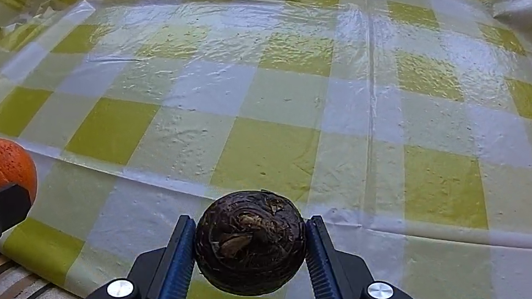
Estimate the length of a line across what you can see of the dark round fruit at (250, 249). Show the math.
Actual size ≈ 3.8 cm
Opposite edges: (250, 190), (250, 295)
Size in pixels = 295 − 190 = 105 px
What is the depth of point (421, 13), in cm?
32.2
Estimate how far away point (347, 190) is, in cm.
18.5
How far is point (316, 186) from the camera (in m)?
0.188
